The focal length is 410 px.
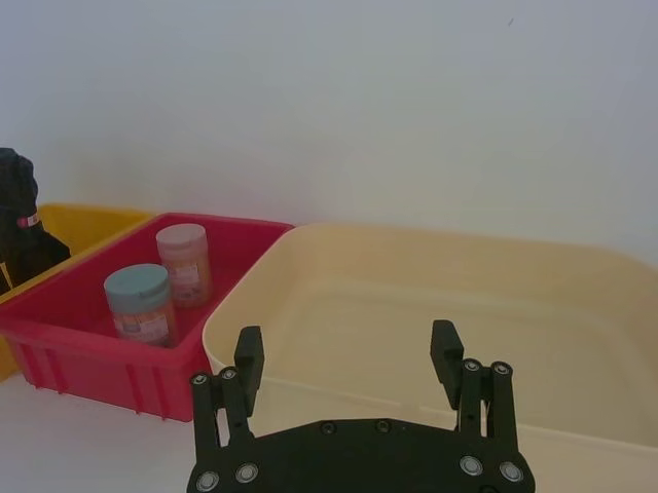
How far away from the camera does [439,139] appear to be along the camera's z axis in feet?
1.313

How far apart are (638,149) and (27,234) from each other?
0.611m

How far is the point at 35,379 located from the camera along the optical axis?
0.323 meters

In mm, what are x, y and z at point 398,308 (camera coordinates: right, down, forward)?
(73, 67, 438)

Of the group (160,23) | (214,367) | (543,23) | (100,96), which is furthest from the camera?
(100,96)

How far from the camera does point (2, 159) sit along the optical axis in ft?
1.309

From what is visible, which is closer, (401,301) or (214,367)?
(214,367)

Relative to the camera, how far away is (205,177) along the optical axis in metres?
0.492

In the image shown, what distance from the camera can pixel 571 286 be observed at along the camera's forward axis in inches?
16.00

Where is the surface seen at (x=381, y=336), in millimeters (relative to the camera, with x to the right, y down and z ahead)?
(50, 88, 396)

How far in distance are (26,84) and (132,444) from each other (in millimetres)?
473

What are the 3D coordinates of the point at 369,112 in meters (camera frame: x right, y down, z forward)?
(0.039, -0.136, 0.409)

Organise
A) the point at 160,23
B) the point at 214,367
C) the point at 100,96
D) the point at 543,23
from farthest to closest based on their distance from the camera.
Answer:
1. the point at 100,96
2. the point at 160,23
3. the point at 543,23
4. the point at 214,367

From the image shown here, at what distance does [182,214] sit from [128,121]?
12.8 cm

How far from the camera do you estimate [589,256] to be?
15.47 inches

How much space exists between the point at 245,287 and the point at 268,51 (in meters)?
0.244

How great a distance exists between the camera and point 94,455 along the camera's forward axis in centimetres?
27.8

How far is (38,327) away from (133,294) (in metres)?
0.069

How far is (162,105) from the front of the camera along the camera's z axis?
469 millimetres

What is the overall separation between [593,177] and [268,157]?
1.084 ft

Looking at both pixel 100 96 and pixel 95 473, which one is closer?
pixel 95 473

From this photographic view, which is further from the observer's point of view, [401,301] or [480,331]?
[401,301]

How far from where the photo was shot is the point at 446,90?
14.96 inches
